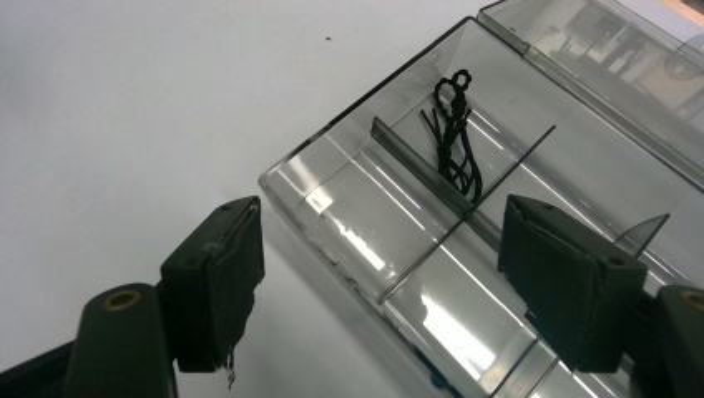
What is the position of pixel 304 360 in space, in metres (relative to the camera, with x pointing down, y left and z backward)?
(0.068, 0.019, -0.152)

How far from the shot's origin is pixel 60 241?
16.6 centimetres

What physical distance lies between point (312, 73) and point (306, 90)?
12 millimetres

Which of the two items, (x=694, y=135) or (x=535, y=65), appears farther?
(x=694, y=135)

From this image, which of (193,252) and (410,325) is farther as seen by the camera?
(410,325)

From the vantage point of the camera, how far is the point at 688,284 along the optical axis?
0.165 meters

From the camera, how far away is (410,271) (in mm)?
165

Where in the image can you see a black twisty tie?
(452, 135)

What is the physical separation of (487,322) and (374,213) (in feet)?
0.229

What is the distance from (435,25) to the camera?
0.221 m

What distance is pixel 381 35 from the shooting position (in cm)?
21.6

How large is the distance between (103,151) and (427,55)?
16.7 centimetres

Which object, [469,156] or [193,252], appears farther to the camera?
[469,156]

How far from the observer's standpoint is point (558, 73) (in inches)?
5.93

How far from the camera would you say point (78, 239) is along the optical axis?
6.57 inches

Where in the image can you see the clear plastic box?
(465, 224)

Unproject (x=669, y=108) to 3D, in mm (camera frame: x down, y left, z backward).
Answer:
(-52, -183, -205)

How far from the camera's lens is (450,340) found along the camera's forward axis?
155 mm
